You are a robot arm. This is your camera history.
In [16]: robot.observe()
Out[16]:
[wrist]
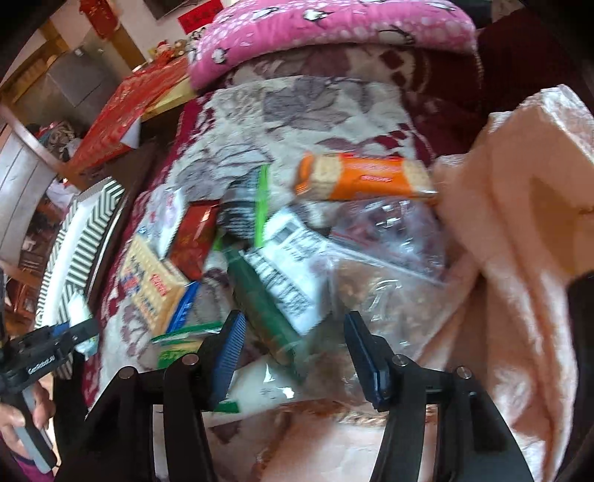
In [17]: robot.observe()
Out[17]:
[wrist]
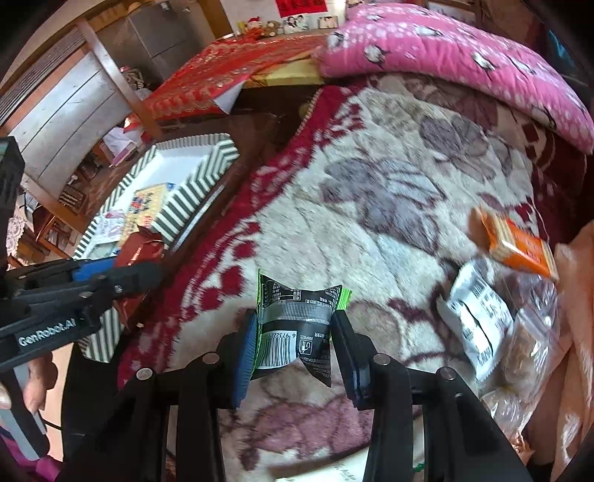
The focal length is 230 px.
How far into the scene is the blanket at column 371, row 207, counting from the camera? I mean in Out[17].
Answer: Approximately 19.4 centimetres
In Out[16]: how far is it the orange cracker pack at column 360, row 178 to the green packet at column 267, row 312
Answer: Approximately 12.4 centimetres
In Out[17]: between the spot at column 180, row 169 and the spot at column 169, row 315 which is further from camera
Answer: The spot at column 180, row 169
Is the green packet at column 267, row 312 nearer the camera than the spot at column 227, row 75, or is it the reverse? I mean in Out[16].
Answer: The green packet at column 267, row 312
